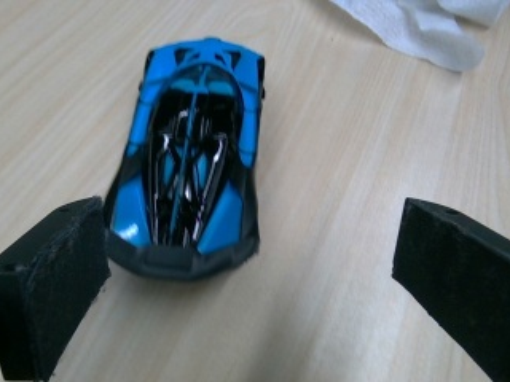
Question: Suppose the toy car doesn't move. Would the white cloth located at (415, 26) have to travel farther from the camera or closer to the camera to reach it?
Answer: Closer.

Question: Please state whether the toy car is down or up from the white cloth located at (415, 26) in the image frame.
Answer: Down.

Question: Is the width of the toy car shorter than 10 centimeters? Yes or no?
Answer: Yes.

Question: From the camera's view, to reach the white cloth located at (415, 26), which way must the toy car travel horizontally?
Answer: Right.

